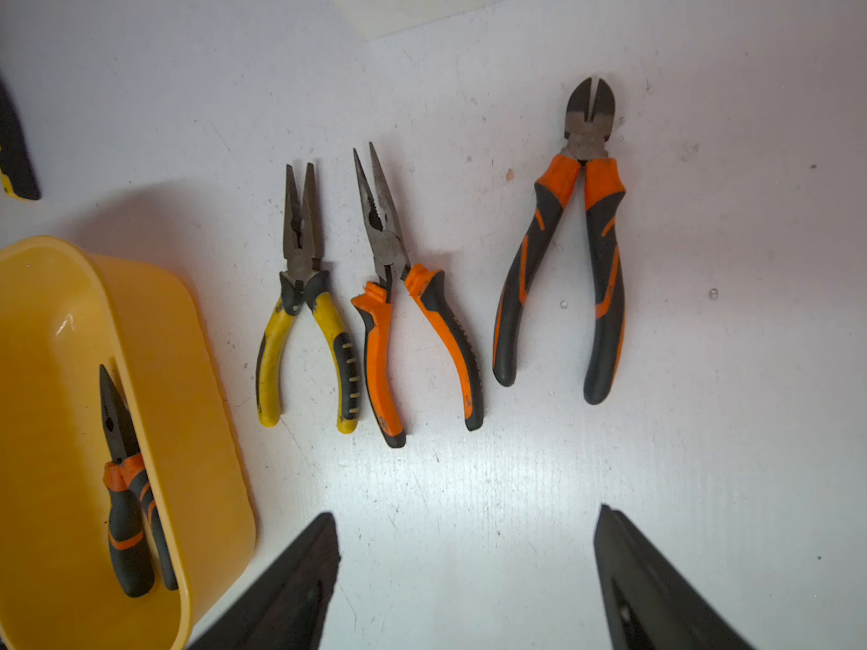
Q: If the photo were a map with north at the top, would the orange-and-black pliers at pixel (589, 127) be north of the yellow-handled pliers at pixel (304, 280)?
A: yes
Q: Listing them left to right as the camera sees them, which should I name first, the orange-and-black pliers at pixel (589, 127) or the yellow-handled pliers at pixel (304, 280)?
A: the yellow-handled pliers
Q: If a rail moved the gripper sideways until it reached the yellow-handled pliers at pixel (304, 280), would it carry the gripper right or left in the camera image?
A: left
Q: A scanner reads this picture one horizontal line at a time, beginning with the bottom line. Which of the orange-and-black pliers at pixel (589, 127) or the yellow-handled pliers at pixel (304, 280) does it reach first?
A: the yellow-handled pliers
